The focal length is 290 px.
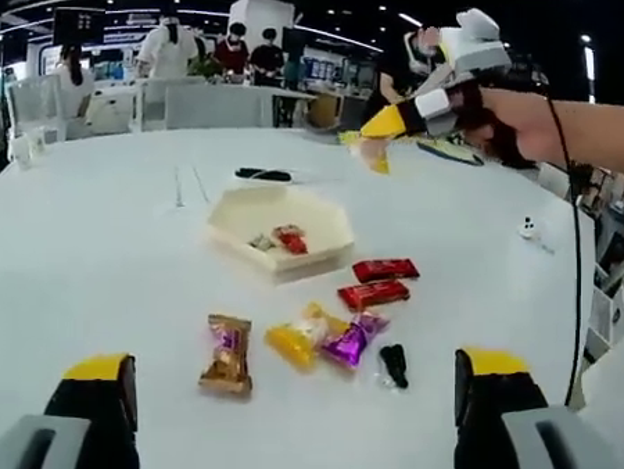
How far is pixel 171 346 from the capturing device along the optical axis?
9.32 inches

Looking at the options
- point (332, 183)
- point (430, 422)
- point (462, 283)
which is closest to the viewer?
point (430, 422)

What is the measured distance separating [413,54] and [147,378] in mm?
1858

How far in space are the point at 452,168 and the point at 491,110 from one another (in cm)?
98.1

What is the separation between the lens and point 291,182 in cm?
63.2

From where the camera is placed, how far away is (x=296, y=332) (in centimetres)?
26.6

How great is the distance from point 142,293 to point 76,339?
0.10m

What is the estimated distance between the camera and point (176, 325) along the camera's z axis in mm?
259

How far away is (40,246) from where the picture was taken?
0.29m

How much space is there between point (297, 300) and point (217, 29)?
6717 millimetres

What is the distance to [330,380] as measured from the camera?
0.795 feet

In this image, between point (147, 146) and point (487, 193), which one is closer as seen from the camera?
point (147, 146)

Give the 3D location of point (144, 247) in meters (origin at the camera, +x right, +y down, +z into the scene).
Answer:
(-0.224, 0.020, 0.349)

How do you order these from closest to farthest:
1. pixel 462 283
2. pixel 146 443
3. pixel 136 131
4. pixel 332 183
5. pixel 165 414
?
pixel 146 443 → pixel 165 414 → pixel 462 283 → pixel 332 183 → pixel 136 131

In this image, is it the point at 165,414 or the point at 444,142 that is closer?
the point at 165,414

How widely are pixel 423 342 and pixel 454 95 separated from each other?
0.852ft

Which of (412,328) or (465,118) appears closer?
(465,118)

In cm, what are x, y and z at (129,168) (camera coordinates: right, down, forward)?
(-41.6, -14.7, 56.5)

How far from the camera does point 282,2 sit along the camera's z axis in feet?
14.95

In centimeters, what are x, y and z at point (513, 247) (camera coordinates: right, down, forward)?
(46.5, 3.7, 55.8)

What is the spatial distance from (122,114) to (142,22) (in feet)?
14.43

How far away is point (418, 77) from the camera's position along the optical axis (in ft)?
4.99

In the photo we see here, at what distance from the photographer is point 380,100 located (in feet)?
5.13
